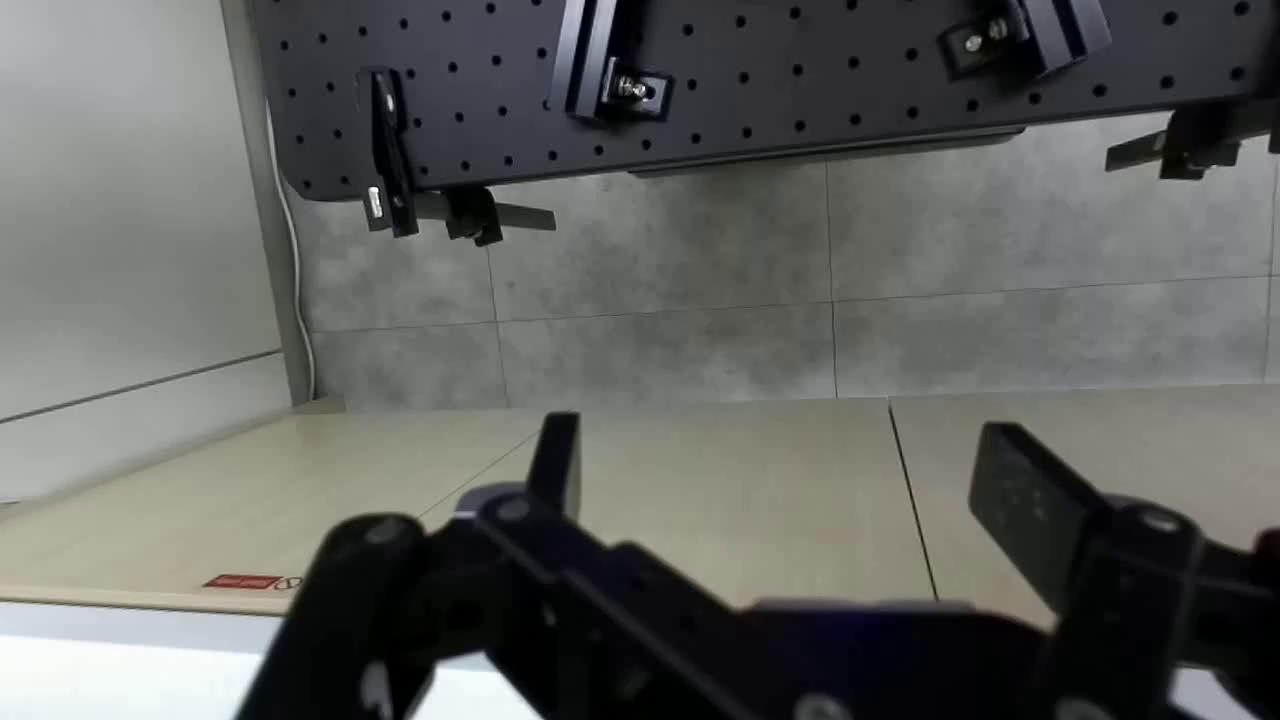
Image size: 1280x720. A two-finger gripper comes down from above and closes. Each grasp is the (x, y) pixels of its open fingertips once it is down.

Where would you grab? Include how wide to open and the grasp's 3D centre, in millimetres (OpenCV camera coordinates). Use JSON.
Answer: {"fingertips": [[345, 160], [418, 149]], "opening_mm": 55, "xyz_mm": [-174, -139, 488]}

